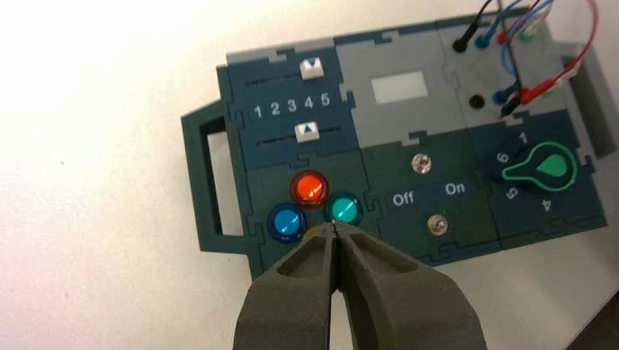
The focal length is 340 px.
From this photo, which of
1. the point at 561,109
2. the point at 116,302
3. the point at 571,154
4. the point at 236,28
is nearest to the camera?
the point at 571,154

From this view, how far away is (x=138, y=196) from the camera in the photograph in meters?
0.368

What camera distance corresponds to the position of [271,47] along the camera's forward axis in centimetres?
31.1

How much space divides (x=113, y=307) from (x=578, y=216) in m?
0.446

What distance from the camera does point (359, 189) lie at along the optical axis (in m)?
0.290

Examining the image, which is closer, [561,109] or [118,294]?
[561,109]

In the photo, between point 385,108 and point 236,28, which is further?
point 236,28

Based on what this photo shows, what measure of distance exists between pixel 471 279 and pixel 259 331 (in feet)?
1.159

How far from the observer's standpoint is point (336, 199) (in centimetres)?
28.0

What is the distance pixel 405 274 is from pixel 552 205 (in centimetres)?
27.8

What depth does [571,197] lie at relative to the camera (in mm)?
295

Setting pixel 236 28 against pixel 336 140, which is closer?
pixel 336 140

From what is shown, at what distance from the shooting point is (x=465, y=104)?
308 millimetres

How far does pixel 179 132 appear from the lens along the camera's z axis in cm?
38.2

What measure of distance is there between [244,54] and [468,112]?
0.208m

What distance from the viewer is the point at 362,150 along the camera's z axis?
0.972ft

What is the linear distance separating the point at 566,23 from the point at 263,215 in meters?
0.447

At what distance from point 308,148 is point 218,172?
119 millimetres

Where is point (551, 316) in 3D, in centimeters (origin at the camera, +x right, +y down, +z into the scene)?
(25.8, 15.1, 35.9)

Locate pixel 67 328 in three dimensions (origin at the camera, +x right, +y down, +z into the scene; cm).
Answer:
(-24.2, 15.4, 34.1)

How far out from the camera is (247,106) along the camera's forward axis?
0.300 meters

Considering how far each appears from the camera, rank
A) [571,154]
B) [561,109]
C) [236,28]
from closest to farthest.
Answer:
[571,154] → [561,109] → [236,28]

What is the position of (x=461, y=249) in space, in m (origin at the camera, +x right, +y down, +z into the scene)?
(0.126, 0.062, 0.284)
